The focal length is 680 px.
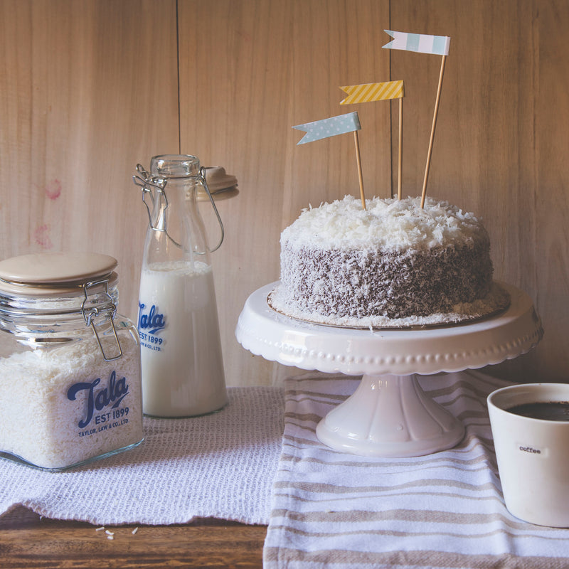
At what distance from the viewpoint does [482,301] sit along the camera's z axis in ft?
2.64

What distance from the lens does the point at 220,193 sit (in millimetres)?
980

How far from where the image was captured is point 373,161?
3.52 ft

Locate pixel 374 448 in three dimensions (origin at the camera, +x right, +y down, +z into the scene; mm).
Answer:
(109, 198, 817)

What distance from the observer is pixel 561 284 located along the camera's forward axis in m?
1.09

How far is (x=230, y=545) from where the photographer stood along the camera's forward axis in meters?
0.64

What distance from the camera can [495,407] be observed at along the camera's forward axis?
655 mm

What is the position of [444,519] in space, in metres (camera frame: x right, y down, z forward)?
(0.16, 0.23, 0.66)

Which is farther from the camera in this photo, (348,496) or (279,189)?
(279,189)

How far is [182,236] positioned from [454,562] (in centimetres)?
55

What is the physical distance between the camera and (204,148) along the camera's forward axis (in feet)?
3.55

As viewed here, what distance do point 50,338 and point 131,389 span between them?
4.5 inches

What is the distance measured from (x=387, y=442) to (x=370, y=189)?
434mm

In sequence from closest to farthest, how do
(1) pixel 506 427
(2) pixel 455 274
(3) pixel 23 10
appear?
(1) pixel 506 427 < (2) pixel 455 274 < (3) pixel 23 10

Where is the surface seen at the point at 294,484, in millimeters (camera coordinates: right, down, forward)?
(10, 217, 735)

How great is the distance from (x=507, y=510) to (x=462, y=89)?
65cm

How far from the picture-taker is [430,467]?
77cm

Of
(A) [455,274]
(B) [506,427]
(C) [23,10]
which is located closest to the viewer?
(B) [506,427]

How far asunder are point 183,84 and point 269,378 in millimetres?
504

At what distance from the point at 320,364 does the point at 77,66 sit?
0.65 metres

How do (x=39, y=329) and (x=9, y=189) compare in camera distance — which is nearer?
(x=39, y=329)

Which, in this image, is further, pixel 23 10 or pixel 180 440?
pixel 23 10

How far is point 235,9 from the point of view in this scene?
41.1 inches
